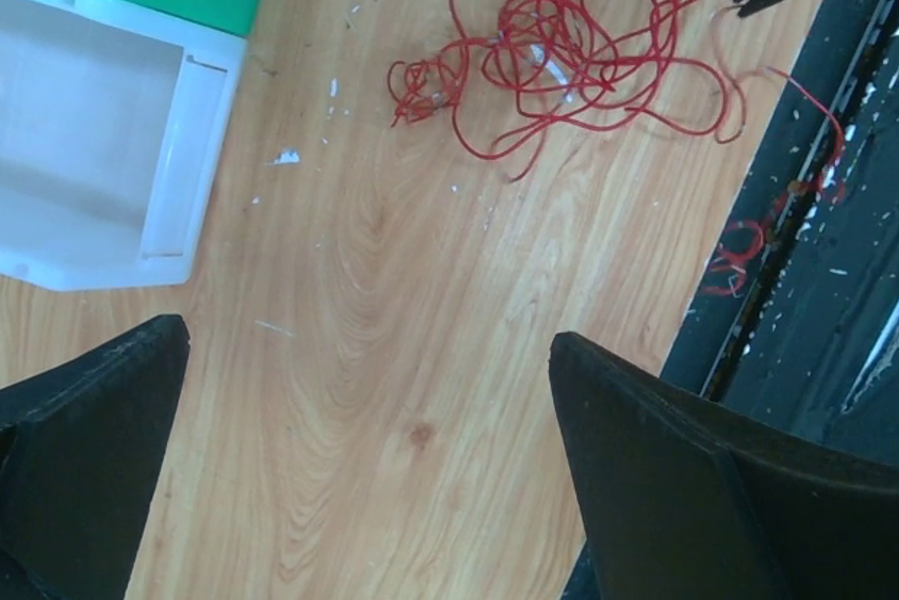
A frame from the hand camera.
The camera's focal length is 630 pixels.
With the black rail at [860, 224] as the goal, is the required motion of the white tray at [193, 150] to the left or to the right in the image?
Right
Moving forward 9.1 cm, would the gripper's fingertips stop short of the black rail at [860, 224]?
Yes
